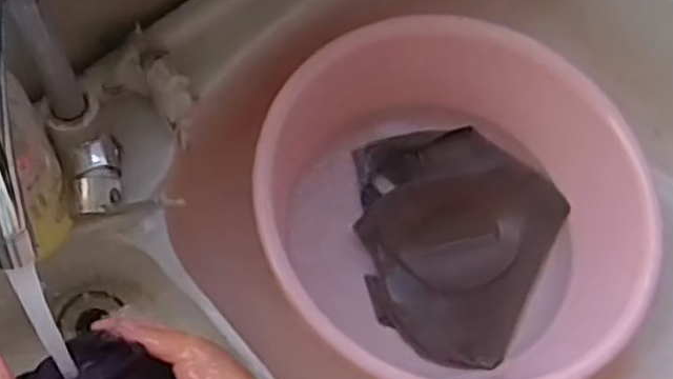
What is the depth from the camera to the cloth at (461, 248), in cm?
78.4
